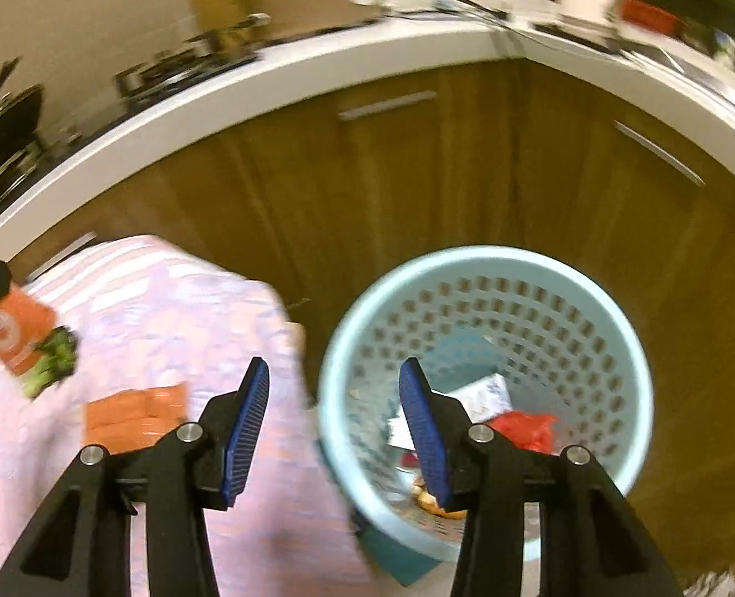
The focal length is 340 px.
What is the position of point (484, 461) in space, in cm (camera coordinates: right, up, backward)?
(2.8, -3.8, -7.0)

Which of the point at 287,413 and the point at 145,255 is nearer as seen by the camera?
the point at 287,413

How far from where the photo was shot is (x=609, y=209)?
1.325 ft

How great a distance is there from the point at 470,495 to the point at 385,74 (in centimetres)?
43.1

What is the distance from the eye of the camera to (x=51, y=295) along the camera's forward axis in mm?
279

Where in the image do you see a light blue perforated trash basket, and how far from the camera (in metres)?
(488, 403), 0.392 metres

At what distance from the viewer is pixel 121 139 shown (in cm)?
27.1

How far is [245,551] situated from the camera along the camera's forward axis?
13.9 centimetres

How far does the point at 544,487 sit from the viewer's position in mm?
66

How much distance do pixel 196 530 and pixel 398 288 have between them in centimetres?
26.4

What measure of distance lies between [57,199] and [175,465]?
0.413 meters

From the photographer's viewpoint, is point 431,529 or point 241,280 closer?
point 431,529

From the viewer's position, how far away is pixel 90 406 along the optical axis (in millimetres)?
183

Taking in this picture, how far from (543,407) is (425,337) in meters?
0.181

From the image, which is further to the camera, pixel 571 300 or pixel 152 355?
pixel 571 300

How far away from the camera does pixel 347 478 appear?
0.201 meters

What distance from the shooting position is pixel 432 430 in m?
0.083

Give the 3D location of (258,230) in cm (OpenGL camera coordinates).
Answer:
(-15.3, 9.5, -45.7)
